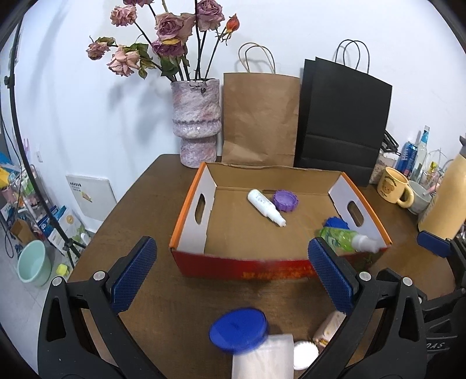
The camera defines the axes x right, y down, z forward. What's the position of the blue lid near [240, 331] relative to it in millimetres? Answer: [8, 148, 137]
